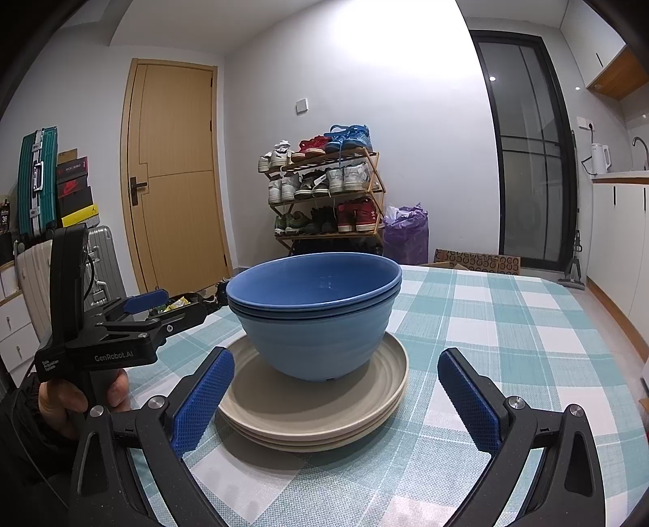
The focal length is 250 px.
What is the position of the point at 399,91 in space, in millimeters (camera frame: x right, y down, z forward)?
(364, -1092, 1088)

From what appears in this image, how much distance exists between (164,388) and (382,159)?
4.713 ft

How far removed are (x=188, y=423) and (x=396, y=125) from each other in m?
1.506

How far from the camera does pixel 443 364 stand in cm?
10.2

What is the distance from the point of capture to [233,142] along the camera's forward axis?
185.4cm

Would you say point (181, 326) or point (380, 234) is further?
point (380, 234)

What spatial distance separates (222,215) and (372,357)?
2.221 meters

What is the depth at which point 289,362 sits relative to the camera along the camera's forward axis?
0.631 feet

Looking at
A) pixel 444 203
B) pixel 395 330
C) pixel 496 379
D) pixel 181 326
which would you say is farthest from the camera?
pixel 444 203

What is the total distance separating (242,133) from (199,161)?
1.475 feet

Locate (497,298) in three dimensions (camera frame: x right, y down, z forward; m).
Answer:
(0.311, 0.033, 0.406)

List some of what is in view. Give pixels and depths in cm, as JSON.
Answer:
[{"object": "shoe rack", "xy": [327, 196], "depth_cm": 124.6}, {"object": "desk", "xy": [507, 324], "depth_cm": 31.9}]

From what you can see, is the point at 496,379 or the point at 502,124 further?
the point at 502,124

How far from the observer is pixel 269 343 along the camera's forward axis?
18.4 cm

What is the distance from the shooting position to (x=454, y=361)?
0.092 metres

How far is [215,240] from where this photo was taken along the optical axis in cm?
204.9

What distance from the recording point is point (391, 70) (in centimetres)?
105.2

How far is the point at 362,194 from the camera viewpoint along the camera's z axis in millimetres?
1256
